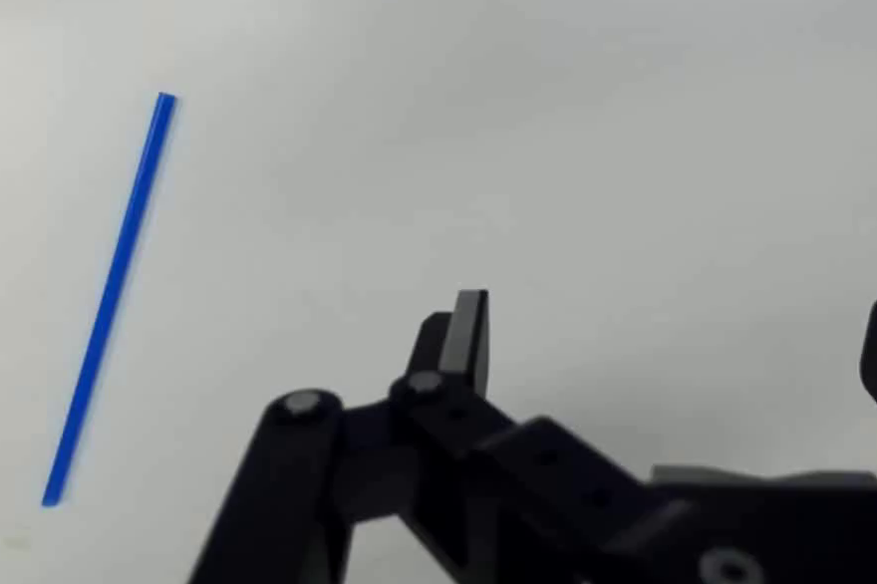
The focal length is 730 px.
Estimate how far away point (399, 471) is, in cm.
11.3
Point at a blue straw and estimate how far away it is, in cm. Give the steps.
Location: (112, 289)
Edges: (50, 505), (168, 94)
Span in the image = √((168 − 50)² + (505 − 94)²) = 428 px
Real span ≈ 24.1 cm
Distance from the camera = focal length × real span / span in the image = 730 × 24.1 / 428 = 41.1 cm
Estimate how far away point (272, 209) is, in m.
0.422
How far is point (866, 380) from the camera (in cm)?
16.4
